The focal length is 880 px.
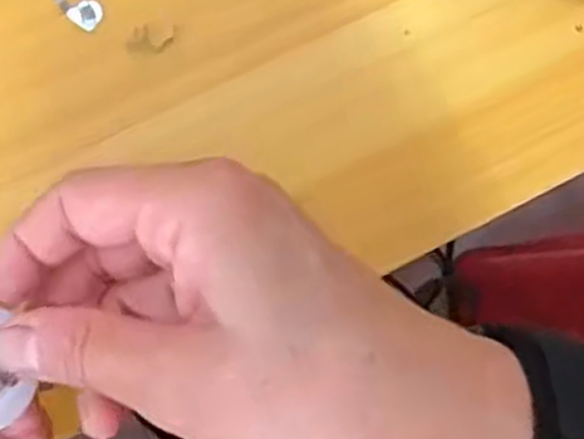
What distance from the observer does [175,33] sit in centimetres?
34.3

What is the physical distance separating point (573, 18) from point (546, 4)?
0.012 metres

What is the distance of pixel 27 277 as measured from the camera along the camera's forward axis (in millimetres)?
244

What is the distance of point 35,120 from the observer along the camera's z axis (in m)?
0.336

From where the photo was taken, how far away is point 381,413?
0.677ft

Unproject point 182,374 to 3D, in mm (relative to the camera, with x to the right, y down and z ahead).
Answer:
(-26, 35, 210)

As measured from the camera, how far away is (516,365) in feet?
0.735

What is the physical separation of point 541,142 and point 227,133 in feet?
0.408

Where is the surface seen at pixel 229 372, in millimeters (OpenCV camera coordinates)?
(-15, 34, 208)

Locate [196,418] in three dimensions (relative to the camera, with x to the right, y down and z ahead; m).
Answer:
(-0.022, 0.045, 0.208)

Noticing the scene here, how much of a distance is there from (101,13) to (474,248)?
62.0 centimetres

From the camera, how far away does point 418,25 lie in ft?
1.168

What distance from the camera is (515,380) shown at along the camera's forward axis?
0.221m

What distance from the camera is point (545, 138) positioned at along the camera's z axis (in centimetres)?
35.2

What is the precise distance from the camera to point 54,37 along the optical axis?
341 millimetres
